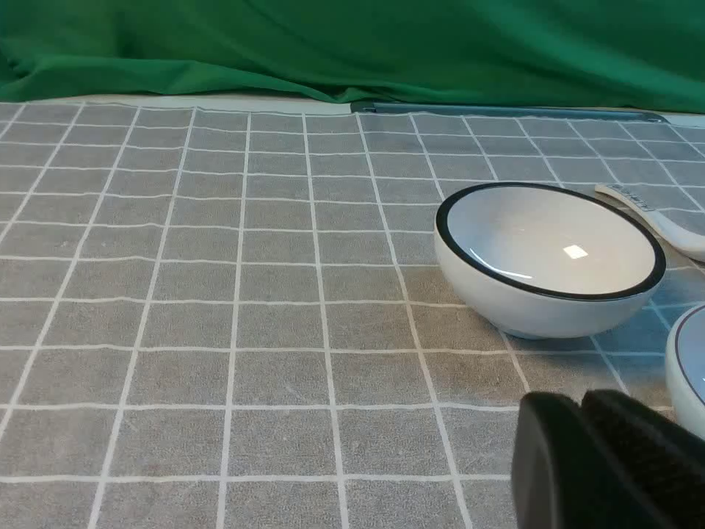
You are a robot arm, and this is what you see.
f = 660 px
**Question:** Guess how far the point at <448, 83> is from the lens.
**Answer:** ~63 cm

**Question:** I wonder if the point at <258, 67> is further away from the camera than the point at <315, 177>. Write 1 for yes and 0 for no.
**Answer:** 1

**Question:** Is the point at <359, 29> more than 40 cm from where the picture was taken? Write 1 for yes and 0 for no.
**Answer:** 1

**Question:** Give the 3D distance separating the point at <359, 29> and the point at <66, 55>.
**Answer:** ~26 cm

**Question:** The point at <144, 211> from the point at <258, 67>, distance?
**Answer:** ~22 cm

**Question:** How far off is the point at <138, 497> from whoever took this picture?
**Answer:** ~26 cm

